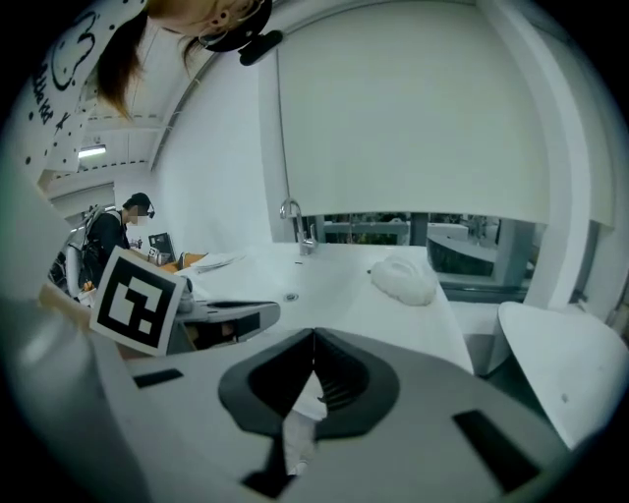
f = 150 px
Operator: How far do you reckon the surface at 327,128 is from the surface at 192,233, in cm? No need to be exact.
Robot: approximately 179 cm
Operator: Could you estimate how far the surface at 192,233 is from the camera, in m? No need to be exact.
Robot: approximately 1.45 m
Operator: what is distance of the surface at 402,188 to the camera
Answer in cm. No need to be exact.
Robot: approximately 61 cm
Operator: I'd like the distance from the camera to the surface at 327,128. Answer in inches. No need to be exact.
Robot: approximately 26 in
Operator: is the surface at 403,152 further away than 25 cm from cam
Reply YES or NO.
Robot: YES
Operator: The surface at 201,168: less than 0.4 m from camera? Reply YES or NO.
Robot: NO
